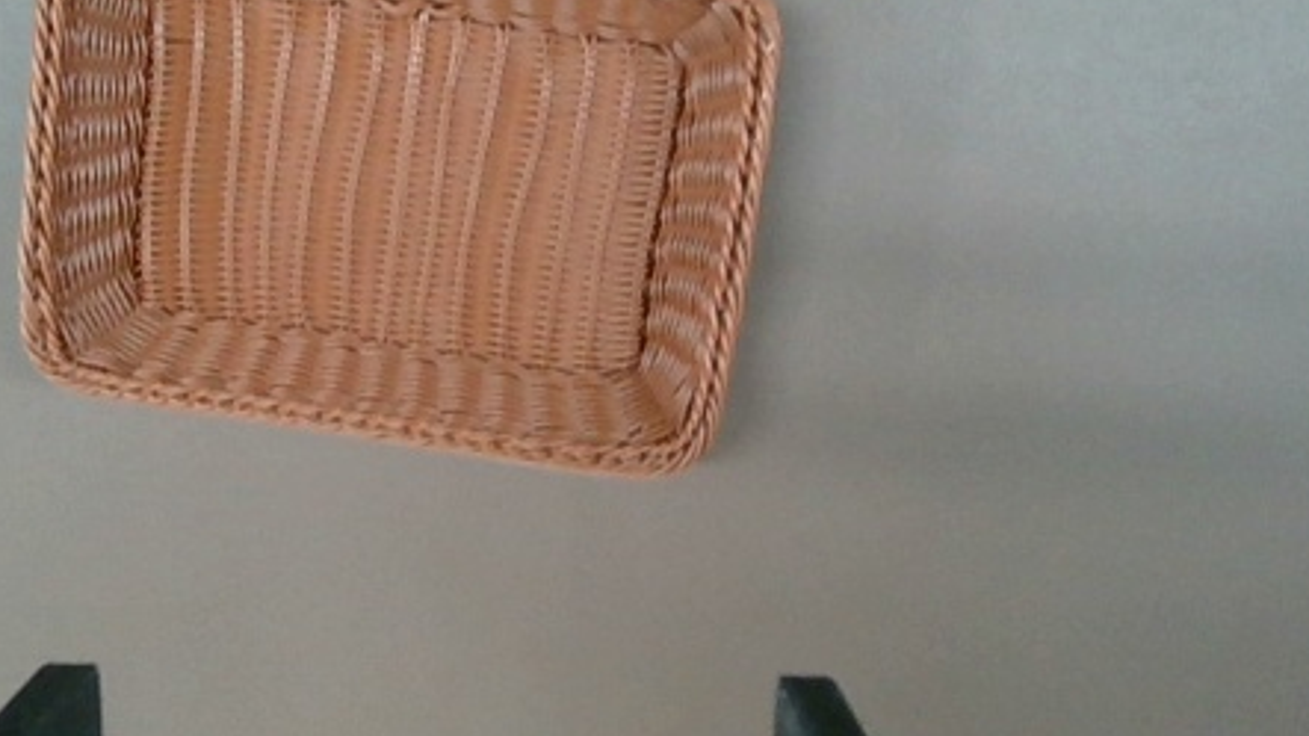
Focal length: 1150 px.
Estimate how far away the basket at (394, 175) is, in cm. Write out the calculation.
Actual size: about 34.3 cm
Edges: (32, 122), (751, 231)
Size in the image = sqrt((751 - 32)^2 + (231 - 122)^2) = 727 px
Distance = focal length * actual size / size in the image = 1150 * 34.3 / 727 = 54.3 cm
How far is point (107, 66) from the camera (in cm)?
56.8
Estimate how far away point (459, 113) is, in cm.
59.0
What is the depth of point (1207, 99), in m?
0.585
